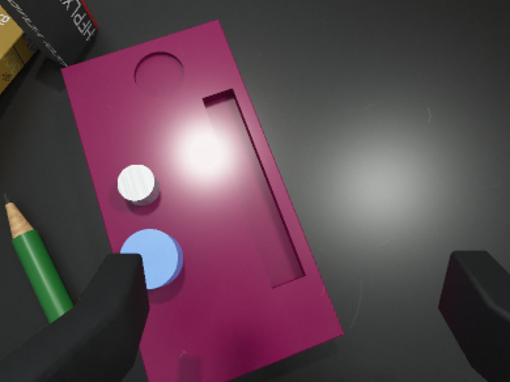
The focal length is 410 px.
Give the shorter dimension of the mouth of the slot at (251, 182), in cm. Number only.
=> 1.7
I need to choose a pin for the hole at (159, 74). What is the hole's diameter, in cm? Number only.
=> 2.7
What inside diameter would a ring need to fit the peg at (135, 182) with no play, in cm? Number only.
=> 1.7
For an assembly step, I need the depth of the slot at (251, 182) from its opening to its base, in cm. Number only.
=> 0.9
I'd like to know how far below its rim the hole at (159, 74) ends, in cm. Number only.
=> 0.3
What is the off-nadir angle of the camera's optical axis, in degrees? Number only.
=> 11
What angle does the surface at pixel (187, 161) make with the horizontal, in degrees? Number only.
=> 0
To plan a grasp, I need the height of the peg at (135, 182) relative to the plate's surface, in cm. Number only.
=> 1.5
